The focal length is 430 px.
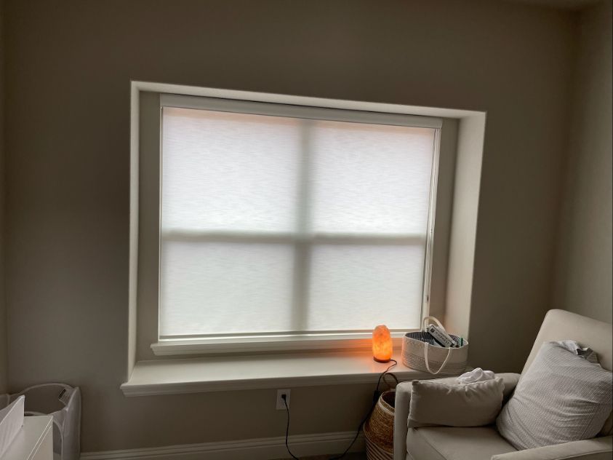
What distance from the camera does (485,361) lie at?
2273 millimetres

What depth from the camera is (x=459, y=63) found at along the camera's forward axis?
2092 mm

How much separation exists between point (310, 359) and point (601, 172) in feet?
5.17

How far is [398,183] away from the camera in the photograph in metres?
2.37

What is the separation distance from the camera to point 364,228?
2.36 metres

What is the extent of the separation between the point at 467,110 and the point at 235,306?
1.55 metres

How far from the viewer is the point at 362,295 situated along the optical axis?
239 cm

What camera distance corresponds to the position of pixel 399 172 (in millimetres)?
2363

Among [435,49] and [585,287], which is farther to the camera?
[435,49]

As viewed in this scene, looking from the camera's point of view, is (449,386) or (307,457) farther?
(307,457)

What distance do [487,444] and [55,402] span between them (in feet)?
5.94

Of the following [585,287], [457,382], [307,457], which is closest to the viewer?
[585,287]

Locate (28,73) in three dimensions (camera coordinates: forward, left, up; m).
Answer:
(1.76, 1.15, 0.65)

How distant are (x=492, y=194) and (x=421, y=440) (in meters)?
1.23

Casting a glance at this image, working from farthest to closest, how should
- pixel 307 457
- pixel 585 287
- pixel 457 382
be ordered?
1. pixel 307 457
2. pixel 457 382
3. pixel 585 287

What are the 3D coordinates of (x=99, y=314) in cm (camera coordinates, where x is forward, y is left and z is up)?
(191, 93, -38)

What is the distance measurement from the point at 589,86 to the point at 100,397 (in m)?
2.31

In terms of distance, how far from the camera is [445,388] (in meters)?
1.68

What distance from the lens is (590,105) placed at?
1.42 meters

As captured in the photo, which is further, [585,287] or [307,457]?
[307,457]

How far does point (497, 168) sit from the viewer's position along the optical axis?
7.06ft

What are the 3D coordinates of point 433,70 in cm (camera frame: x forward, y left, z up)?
(208, -62, 78)

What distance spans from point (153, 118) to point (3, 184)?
2.27ft
